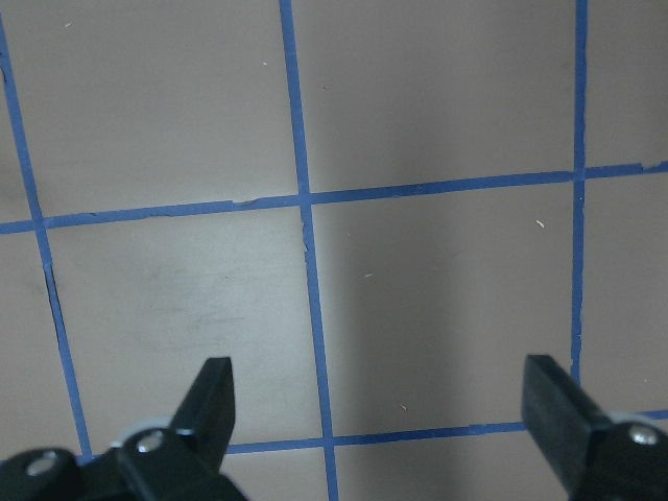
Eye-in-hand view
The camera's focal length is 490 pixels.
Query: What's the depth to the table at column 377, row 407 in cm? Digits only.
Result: 46.8
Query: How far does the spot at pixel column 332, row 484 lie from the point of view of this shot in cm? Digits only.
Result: 48.5
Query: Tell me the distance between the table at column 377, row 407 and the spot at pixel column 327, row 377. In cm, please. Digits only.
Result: 5.7
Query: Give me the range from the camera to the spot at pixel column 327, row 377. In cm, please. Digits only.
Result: 46.2
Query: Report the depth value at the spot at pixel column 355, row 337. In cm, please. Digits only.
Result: 45.4
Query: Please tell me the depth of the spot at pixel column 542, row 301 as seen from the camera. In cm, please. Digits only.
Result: 44.6
